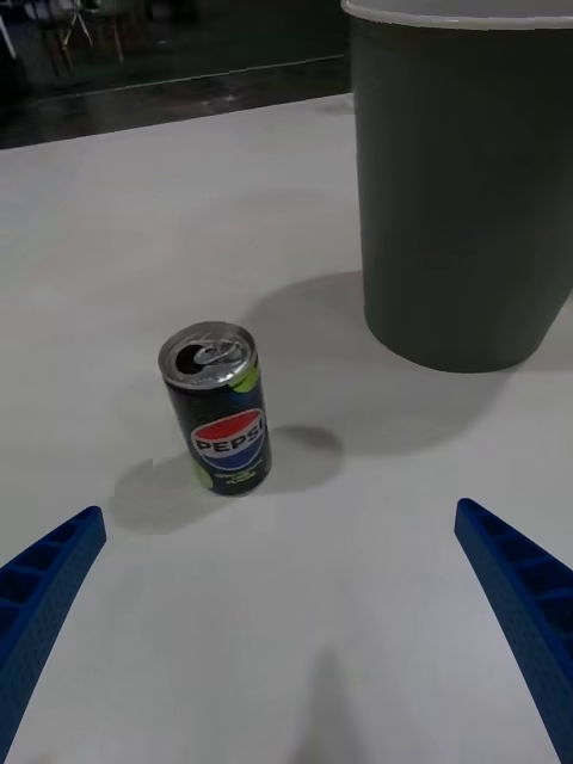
open gripper how much for the can at column 214, row 383?
4.8 cm
Where along the depth axis is the gray bin, counting from the camera?
25.2 cm
